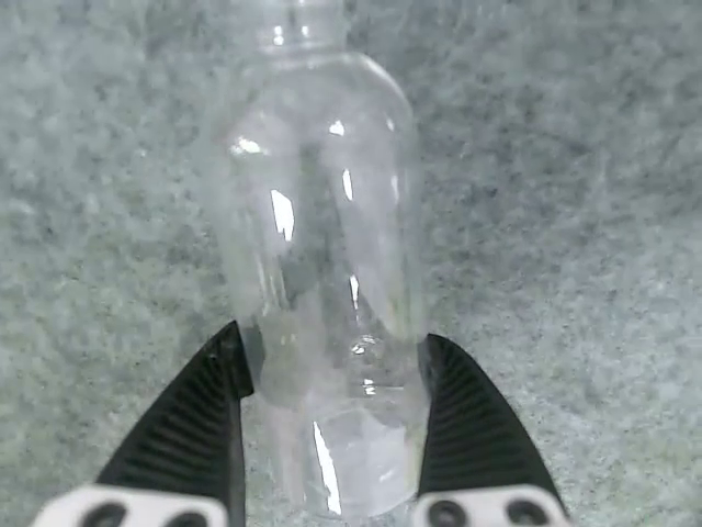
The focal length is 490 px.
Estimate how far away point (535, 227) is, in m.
0.121
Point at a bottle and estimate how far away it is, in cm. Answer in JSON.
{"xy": [313, 181], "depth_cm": 10.8}
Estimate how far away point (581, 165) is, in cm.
11.4
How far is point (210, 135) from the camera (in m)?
0.114
